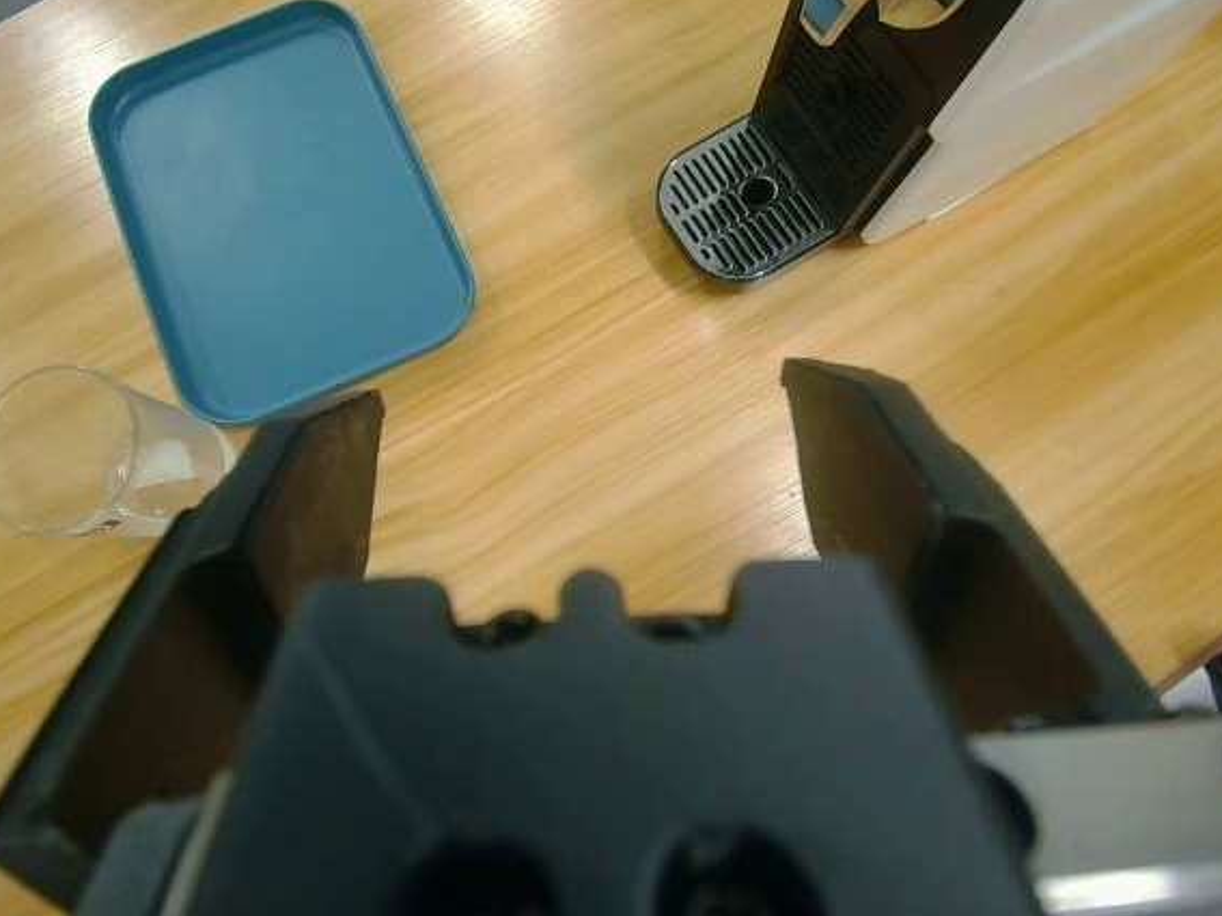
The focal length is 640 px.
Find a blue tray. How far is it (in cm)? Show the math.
Location: (289, 238)
Edges: (136, 271), (418, 156)
Span in the image = √((418 − 136)² + (271 − 156)²) = 305 px
Real span ≈ 17.2 cm
Distance from the camera = focal length × real span / span in the image = 640 × 17.2 / 305 = 36.1 cm
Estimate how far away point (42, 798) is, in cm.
5.3
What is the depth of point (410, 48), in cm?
39.1
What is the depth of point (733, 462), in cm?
34.3
